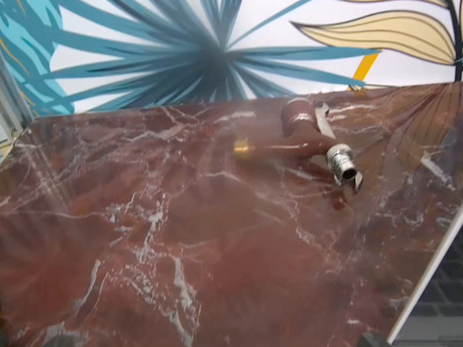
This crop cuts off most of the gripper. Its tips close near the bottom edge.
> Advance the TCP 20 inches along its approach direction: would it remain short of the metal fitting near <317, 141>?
no
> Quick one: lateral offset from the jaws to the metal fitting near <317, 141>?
right: 4.0 inches
